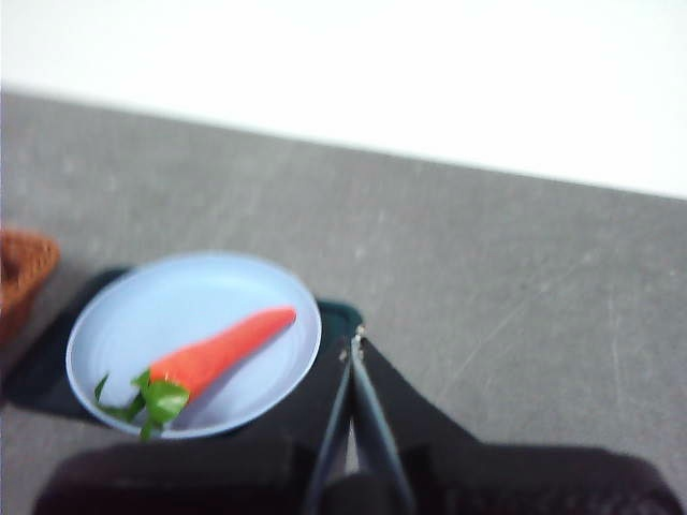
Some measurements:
Quick one: depth of the point at <37, 102> (cm)? Answer in a sentence. Relative to the camera, the point at <37, 102> sits at a depth of 77.9 cm.
Locate a blue plate and estimate the distance from the camera (cm). <129, 311>, 42.3 cm
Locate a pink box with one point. I can't spot any pink box.
